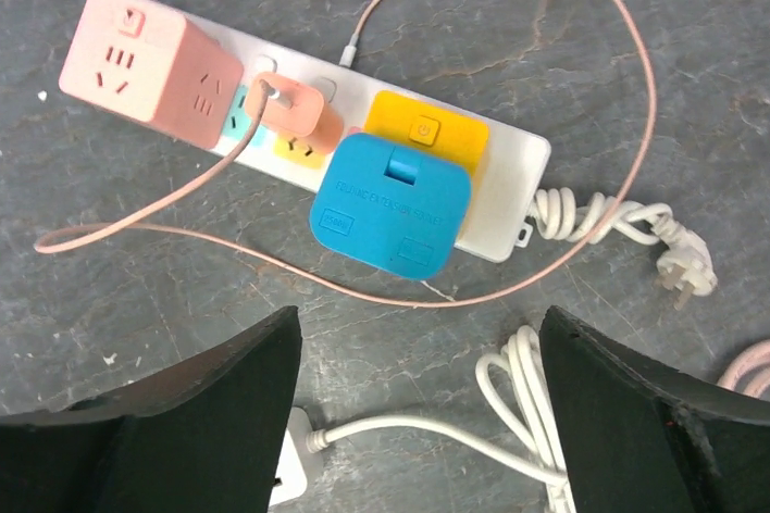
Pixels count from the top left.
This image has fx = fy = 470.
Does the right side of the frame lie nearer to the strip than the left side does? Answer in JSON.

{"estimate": "yes"}

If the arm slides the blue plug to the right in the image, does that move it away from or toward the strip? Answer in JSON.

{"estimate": "toward"}

